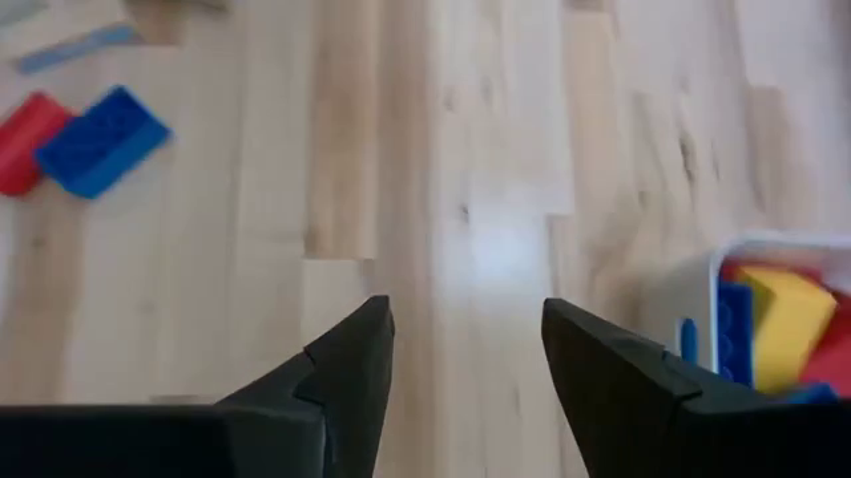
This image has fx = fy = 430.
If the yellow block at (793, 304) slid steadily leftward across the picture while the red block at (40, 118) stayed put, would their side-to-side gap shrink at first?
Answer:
yes
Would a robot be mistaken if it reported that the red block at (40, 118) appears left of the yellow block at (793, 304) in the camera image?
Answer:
no
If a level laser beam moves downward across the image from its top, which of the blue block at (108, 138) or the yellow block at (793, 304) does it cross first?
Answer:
the blue block
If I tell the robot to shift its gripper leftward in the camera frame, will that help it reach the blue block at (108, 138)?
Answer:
yes
